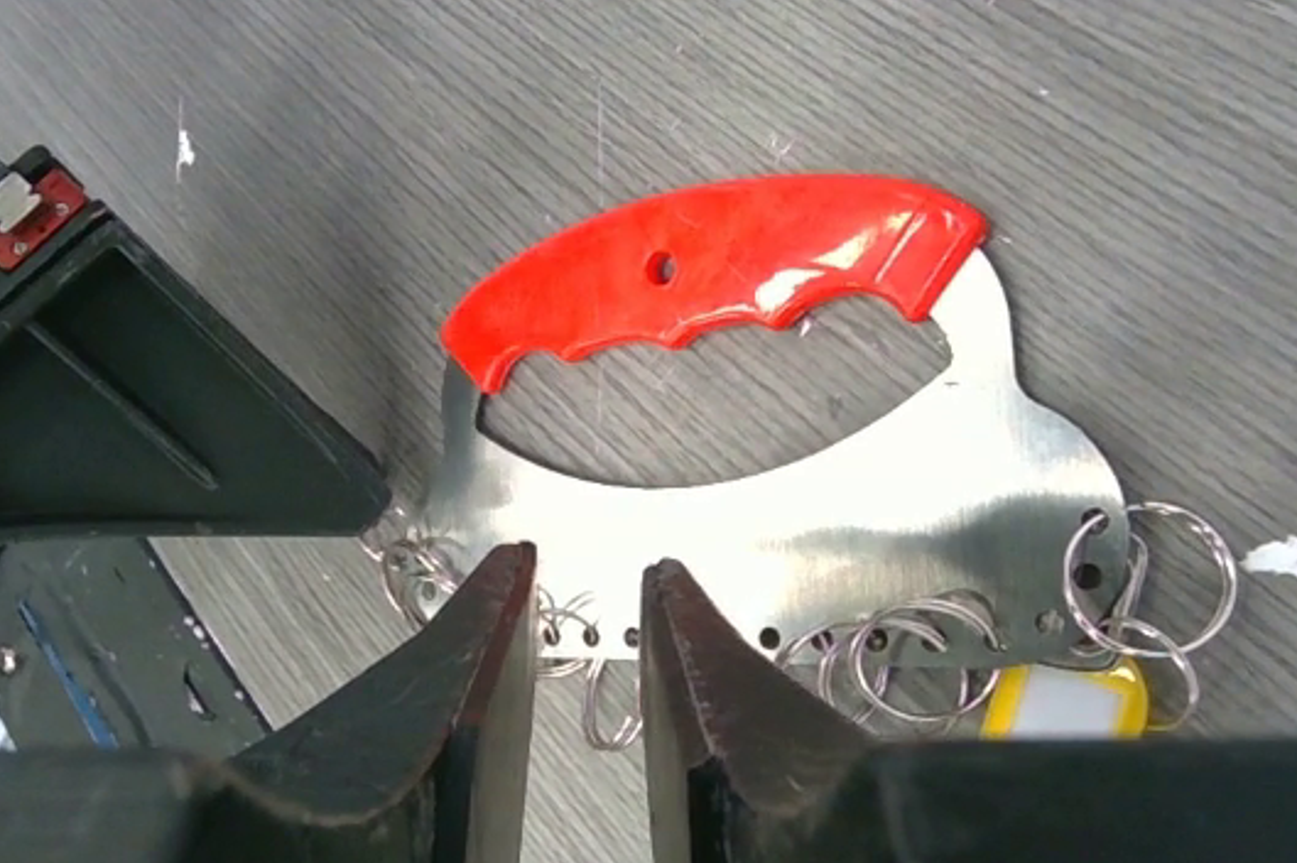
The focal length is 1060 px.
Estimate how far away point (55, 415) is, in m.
0.194
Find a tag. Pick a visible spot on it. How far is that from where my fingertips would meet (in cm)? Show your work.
Where the fingertips would meet: at (583, 581), depth ≈ 14.9 cm
Tag: at (1048, 707), depth ≈ 16.4 cm
Forward = object depth - fingertip depth = 16.4 - 14.9 = 1.5 cm
Right of the fingertips ≈ 7.2 cm
Down from the fingertips ≈ 2.2 cm
Distance = √(forward² + right² + down²) = √(1.5² + 7.2² + 2.2²) = 7.7 cm
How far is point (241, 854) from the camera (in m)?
0.041
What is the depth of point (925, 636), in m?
0.179
